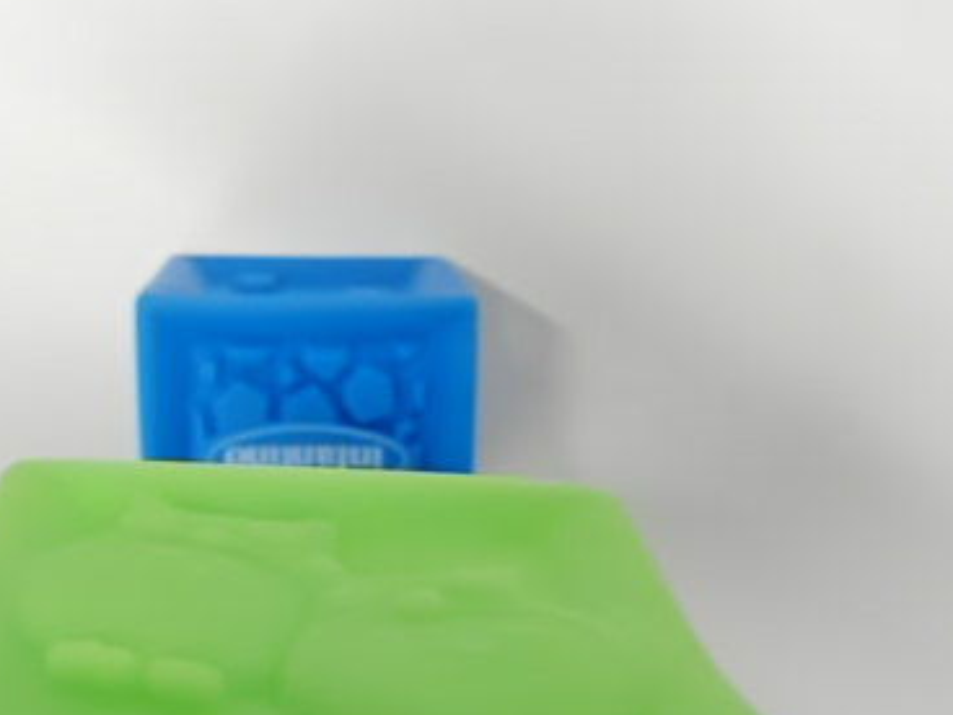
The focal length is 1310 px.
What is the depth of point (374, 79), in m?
0.243
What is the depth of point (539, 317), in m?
0.255
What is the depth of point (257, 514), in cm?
9.8
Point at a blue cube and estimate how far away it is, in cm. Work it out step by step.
Location: (327, 361)
Edges: (141, 363), (475, 363)
Apparent size = 475 - 141 = 334 px
Physical size ≈ 5.3 cm
Distance = focal length × physical size / apparent size = 1310 × 5.3 / 334 = 20.8 cm
